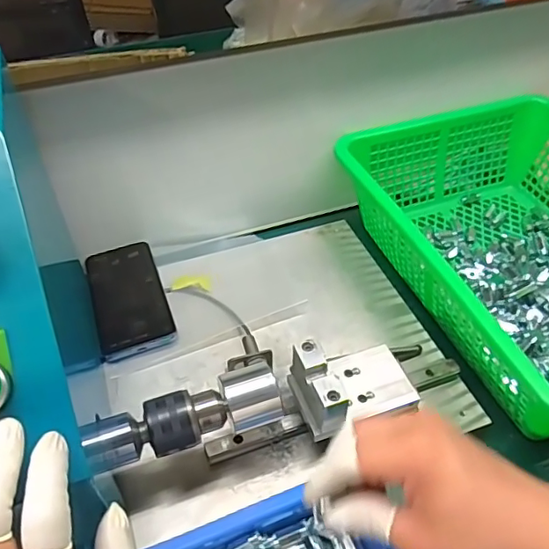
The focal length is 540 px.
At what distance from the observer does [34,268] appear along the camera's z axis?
0.302 m

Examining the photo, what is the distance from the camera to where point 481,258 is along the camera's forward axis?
624 millimetres

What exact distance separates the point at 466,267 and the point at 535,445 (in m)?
0.200

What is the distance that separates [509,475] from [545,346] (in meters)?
0.216

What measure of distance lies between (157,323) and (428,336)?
0.264 metres

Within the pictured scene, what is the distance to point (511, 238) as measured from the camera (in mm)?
659

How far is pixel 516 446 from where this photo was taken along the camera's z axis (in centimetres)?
48.5

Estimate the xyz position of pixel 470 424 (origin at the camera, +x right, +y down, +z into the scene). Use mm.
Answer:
(169, 130, 467)

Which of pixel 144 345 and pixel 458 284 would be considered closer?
pixel 458 284

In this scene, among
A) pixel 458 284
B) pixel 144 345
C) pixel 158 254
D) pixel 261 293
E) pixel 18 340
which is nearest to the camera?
pixel 18 340

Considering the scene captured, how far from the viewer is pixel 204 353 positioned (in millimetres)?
518

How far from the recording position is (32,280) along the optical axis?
0.983 ft

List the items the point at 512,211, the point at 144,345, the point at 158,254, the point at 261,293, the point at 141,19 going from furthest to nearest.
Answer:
the point at 141,19
the point at 512,211
the point at 158,254
the point at 261,293
the point at 144,345

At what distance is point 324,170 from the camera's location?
2.422 ft

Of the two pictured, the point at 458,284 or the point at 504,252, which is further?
the point at 504,252

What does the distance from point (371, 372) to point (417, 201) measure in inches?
12.71

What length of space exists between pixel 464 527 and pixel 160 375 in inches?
11.70

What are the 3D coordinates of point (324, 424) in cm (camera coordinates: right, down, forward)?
(3.8, 11.3, 40.7)

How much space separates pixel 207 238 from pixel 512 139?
417mm

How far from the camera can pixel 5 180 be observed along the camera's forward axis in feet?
1.008

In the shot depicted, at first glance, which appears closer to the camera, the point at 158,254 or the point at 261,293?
the point at 261,293

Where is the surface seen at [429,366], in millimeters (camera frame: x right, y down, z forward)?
(143, 85, 497)

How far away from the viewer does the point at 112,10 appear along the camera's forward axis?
1862 millimetres
